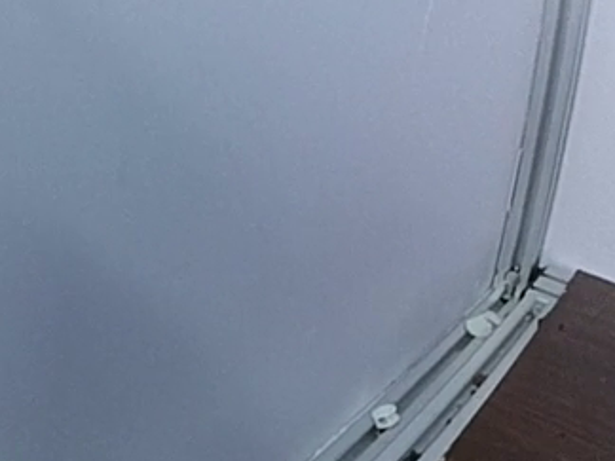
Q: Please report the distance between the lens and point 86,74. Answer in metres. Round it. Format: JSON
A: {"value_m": 0.16}
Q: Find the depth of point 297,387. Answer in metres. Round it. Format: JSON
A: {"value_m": 0.30}
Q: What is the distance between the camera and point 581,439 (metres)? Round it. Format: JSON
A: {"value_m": 0.31}
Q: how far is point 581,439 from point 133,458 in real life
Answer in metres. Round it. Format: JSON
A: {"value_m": 0.23}
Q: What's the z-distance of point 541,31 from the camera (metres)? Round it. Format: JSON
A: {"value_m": 0.45}
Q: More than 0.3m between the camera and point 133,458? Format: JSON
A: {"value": false}
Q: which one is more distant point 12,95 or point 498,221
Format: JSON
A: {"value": "point 498,221"}
